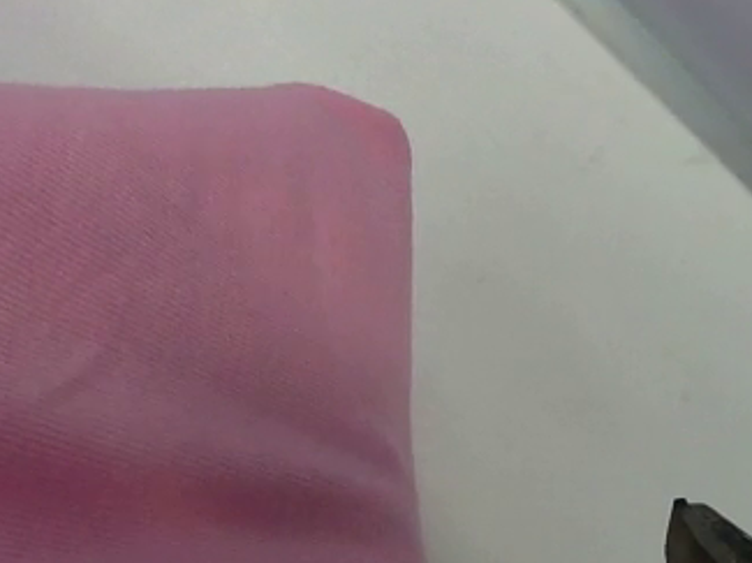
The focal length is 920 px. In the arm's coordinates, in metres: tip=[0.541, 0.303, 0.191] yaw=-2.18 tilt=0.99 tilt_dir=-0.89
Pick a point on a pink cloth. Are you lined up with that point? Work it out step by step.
Pink cloth: pixel (93, 494)
Spot straight below the gripper: (309, 492)
Gap right in the image ≈ -0.067 m
Gap up in the image ≈ 0.001 m
Image right, in the arm's axes = (cos(yaw), sin(yaw)) = (cos(-2.18), sin(-2.18)) = (-0.572, -0.820)
Image up, in the arm's axes = (-sin(yaw), cos(yaw)) = (0.820, -0.572)
Move = gap right × image right + gap up × image up = -0.067 × (-0.572, -0.820) + 0.001 × (0.820, -0.572) = (0.039, 0.054) m
Target = tip + move = (0.541, 0.303) + (0.039, 0.054) = (0.580, 0.357) m
Distance to move = √(0.039² + 0.054²) = 0.067 m
Lined up (within 0.02 m)? 0.067 ≥ 0.02, so no
